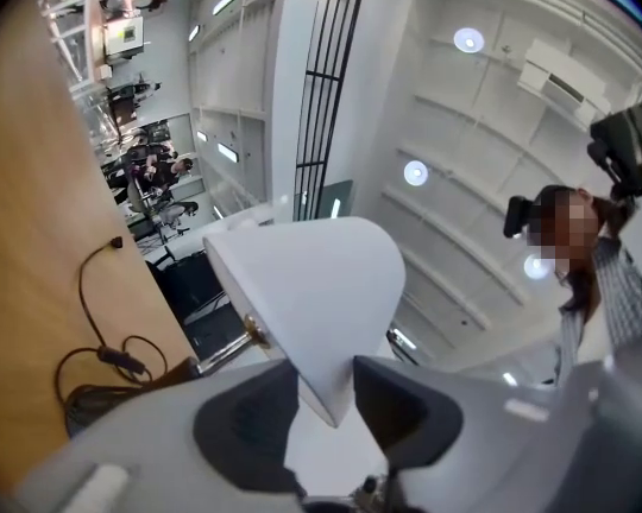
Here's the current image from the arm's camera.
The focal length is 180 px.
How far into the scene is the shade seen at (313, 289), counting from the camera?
11.8 centimetres

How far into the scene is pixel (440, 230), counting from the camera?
430.5 centimetres

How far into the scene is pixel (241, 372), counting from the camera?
7.7 centimetres

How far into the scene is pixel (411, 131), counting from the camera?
378.7 centimetres

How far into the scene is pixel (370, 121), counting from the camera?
331.4 centimetres

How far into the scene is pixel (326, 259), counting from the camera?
13.4 centimetres

